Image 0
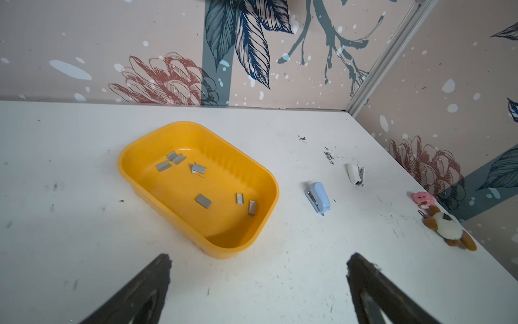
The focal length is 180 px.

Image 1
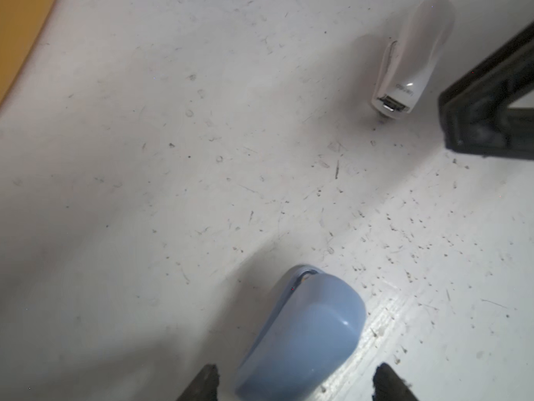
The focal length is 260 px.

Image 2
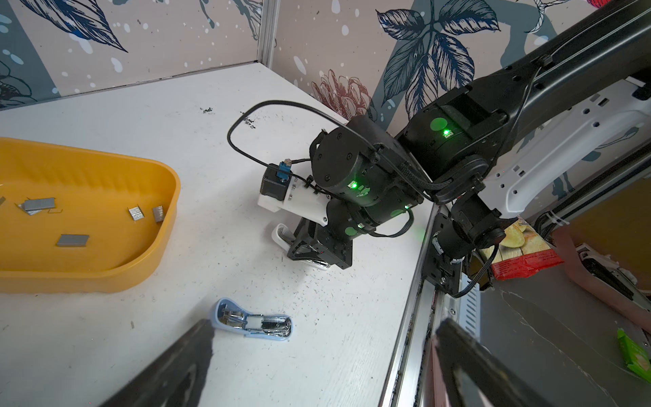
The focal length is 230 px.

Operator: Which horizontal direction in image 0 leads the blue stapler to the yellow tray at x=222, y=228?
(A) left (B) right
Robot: A
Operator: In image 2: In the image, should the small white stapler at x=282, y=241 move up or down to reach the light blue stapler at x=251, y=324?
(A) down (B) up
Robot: A
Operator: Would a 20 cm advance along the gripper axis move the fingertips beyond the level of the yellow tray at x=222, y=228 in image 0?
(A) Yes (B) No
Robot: A
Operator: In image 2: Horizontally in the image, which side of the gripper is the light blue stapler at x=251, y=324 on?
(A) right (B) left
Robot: B
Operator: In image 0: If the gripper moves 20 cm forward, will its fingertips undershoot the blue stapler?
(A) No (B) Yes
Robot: B
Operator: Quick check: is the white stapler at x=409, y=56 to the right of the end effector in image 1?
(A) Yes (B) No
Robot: A
